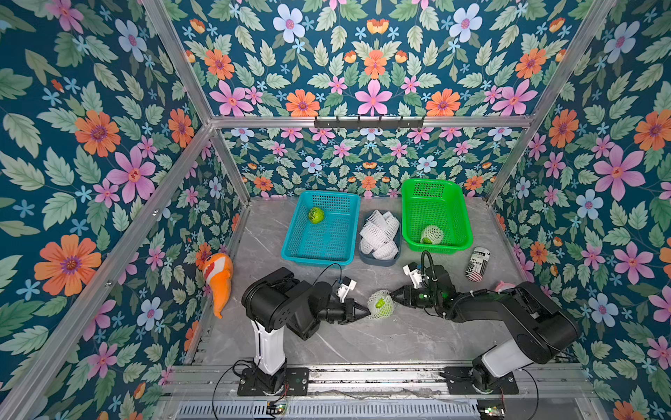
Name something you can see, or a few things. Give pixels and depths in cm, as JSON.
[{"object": "white foam net sleeve", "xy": [436, 235], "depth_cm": 99.9}, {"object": "orange clownfish plush toy", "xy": [218, 269], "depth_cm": 90.1}, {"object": "grey foam net tray", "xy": [397, 238], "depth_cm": 104.7}, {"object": "green custard apple back", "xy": [317, 216], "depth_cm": 108.7}, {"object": "green plastic basket", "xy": [435, 218], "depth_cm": 113.7}, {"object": "teal plastic basket", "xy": [333, 240], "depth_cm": 106.6}]
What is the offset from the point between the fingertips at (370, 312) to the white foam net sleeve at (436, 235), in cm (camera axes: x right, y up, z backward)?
26.5, 25.0, -14.3
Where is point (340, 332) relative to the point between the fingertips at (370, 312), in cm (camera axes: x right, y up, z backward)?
-10.1, -6.4, 1.1
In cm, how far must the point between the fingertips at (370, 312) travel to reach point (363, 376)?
18.7
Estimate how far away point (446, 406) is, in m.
0.715
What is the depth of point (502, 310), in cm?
49.5
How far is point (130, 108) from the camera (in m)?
0.642
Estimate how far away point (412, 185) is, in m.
1.170
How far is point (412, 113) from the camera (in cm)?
94.0
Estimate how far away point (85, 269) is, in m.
0.542
